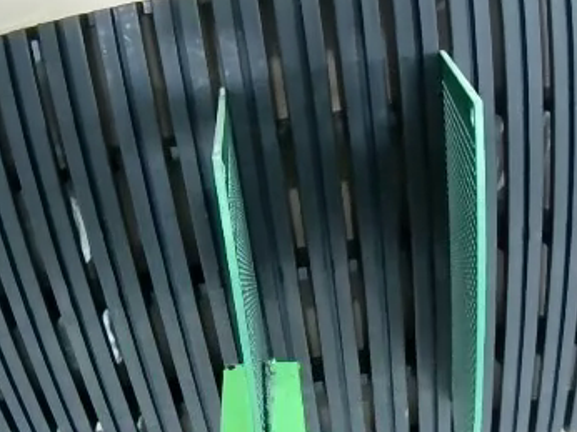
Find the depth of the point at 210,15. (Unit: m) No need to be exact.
The point at 210,15 is at a depth of 0.16 m.
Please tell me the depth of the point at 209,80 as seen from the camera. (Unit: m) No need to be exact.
The point at 209,80 is at a depth of 0.16 m.
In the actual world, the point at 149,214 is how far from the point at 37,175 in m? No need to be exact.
Straight-line distance, the point at 149,214 to the point at 37,175: 0.04 m.
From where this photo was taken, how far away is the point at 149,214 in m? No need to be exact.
The point at 149,214 has a depth from the camera of 0.17 m.
